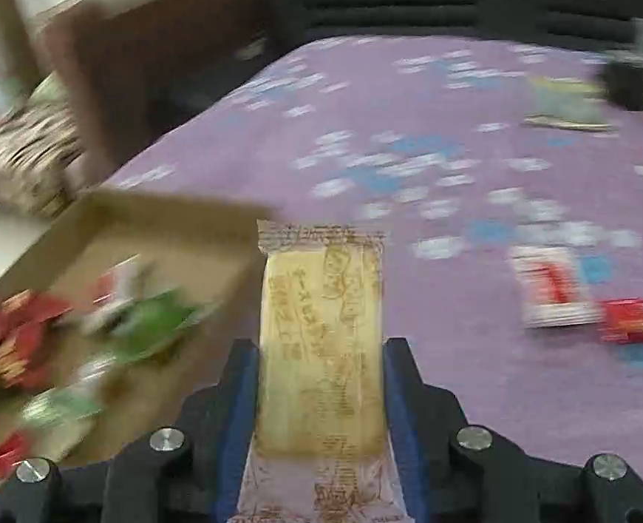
(1) What distance separates the white-and-red packet at (552, 294) from the camera?
Solution: Roughly 23.7 cm.
(2) Could you estimate how far the spot at pixel (15, 116) is from the camera?
Solution: 227.7 cm from the camera.
(3) the depth at the long tan biscuit packet at (324, 360)?
Solution: Depth: 11.7 cm.
(4) Length of the straight line joining the purple flowered cloth at (471, 146) and the spot at pixel (413, 68)?
Solution: My estimate is 21.5 cm.
(5) 17 cm: is the purple flowered cloth at (471, 146) farther than that from the camera? Write 1 for yes and 0 for no.
Solution: 1
(6) What is the distance between the camera and the spot at pixel (389, 259)?
Solution: 30.1 cm, roughly.
(7) Need the camera-distance difference: the spot at pixel (116, 8) minus the spot at pixel (413, 68).
Solution: The spot at pixel (116, 8) is farther by 57.5 cm.
(8) Going by depth from the camera, is the spot at pixel (324, 263) the nearer one relative to the spot at pixel (2, 157)? Write 1 for yes and 0 for no.
Solution: 1
